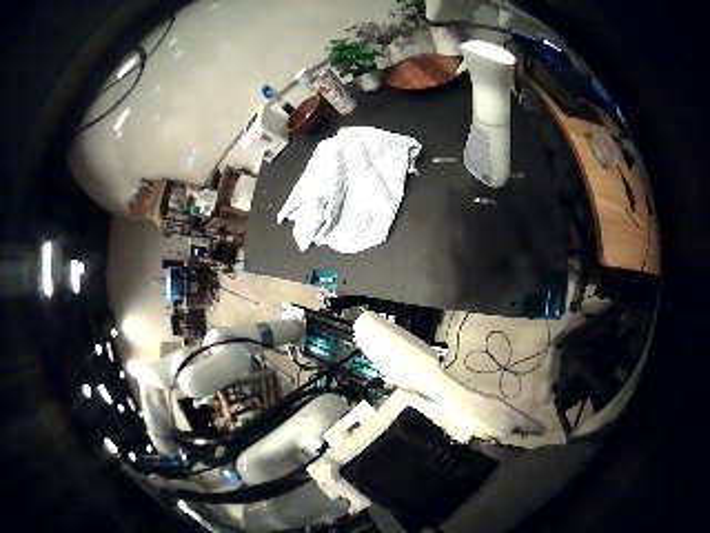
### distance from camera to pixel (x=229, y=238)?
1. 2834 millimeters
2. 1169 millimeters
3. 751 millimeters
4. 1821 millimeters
1. 2834 millimeters

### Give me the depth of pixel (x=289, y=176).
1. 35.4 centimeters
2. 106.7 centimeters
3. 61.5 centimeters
3. 61.5 centimeters

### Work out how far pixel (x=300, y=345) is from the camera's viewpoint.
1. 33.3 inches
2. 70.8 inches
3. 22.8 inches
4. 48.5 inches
3. 22.8 inches

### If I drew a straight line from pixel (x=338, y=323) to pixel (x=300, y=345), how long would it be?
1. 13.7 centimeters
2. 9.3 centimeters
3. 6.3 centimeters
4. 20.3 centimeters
4. 20.3 centimeters

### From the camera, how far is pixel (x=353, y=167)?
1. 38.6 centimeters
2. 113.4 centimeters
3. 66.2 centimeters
1. 38.6 centimeters

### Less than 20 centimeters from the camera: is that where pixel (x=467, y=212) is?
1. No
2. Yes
1. No

